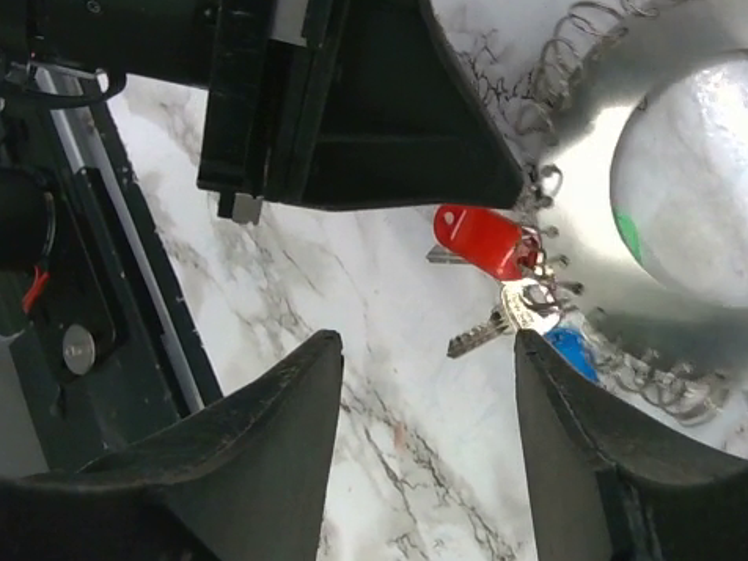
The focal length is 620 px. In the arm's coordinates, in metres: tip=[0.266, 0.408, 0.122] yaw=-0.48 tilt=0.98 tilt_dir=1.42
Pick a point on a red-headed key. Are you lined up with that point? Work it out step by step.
Red-headed key: pixel (486, 239)
Spot straight below the gripper: (552, 318)
Error right in the image ≈ -0.026 m
Error up in the image ≈ 0.032 m
Image right, in the arm's axes = (cos(yaw), sin(yaw)) = (cos(-0.48), sin(-0.48)) = (0.887, -0.462)
Image up, in the arm's axes = (-sin(yaw), cos(yaw)) = (0.462, 0.887)
Move = error right * image right + error up * image up = -0.026 * (0.887, -0.462) + 0.032 * (0.462, 0.887) = (-0.008, 0.040) m
Goal = tip + move = (0.266, 0.408) + (-0.008, 0.040) = (0.258, 0.448) m
Length of the move = sqrt((-0.008)^2 + 0.040^2) = 0.041 m
Lined up (within 0.02 m)? 0.041 >= 0.02, so no
